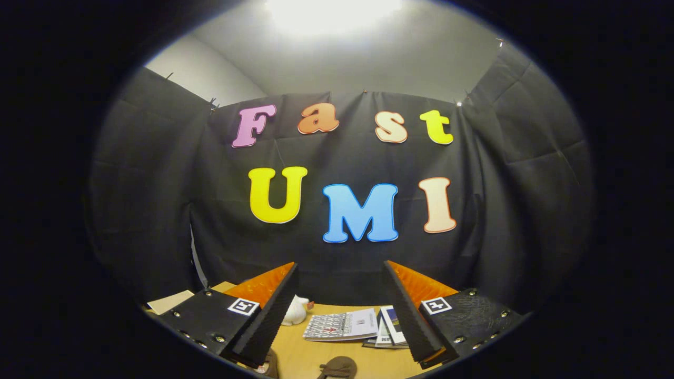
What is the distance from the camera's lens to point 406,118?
3.073 ft

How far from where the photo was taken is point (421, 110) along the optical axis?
3.115 ft

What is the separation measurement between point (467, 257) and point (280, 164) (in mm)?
1252

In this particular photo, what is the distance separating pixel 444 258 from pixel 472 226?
27.9 centimetres

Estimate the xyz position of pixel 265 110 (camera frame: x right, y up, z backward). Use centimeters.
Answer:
(-54.3, 69.2, -99.4)

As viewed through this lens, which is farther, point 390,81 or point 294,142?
point 390,81

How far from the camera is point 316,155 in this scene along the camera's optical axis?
910 millimetres

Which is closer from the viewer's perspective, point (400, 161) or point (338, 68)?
point (400, 161)

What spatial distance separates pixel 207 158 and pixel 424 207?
1406mm

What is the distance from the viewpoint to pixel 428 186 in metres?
0.845

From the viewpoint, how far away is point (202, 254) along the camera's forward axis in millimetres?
812

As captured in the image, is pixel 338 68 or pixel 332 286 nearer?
pixel 332 286

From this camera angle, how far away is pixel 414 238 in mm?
799

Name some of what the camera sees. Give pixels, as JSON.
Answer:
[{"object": "tan wooden table", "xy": [300, 352]}]

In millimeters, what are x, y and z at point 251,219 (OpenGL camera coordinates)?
(-499, -148, -846)

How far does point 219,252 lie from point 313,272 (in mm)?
616

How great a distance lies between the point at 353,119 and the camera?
3.107ft

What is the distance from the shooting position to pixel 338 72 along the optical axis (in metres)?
1.719
